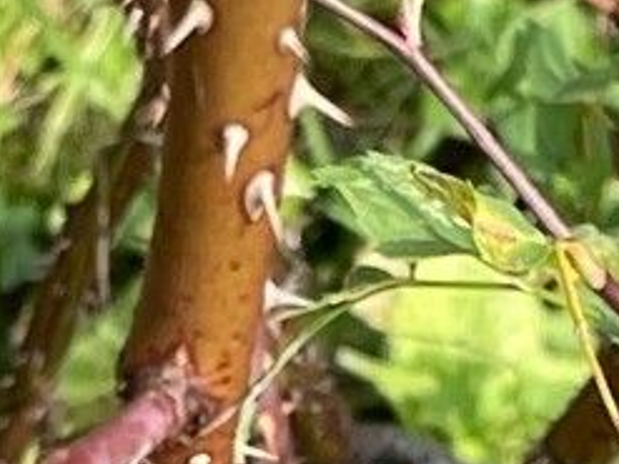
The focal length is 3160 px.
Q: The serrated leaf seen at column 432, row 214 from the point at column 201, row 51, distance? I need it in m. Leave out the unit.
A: 0.08
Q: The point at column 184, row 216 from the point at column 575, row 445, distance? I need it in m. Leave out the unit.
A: 0.22
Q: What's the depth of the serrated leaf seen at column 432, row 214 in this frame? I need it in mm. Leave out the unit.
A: 422
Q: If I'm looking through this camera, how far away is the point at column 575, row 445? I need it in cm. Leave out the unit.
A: 57
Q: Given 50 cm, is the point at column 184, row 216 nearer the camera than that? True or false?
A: true
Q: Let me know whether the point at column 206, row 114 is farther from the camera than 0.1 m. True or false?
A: true
